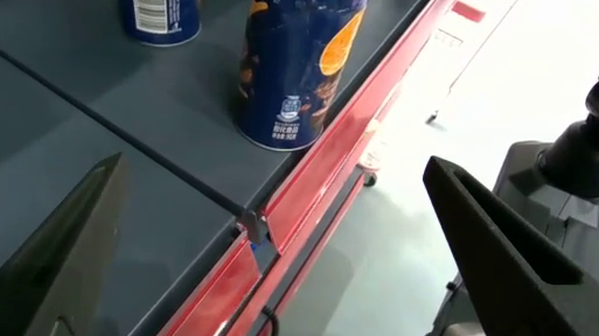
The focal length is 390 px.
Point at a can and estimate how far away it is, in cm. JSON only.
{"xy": [310, 2], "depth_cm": 19.6}
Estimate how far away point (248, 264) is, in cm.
24.5
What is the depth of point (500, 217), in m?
0.10
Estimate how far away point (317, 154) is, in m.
0.28
